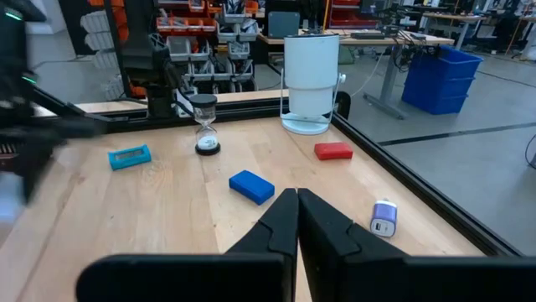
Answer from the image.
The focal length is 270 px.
Let's figure out how wide the blue block near (246, 183) is. No need to be exact.
Answer:
About 3 centimetres.
How far does the camera sit from the small hourglass? No need to be exact.
Answer:
About 45 centimetres.
How far apart are the small hourglass near (203, 101) and the blue block near (246, 183) in real space, point to point? No need to be exact.
Answer:
About 16 centimetres.
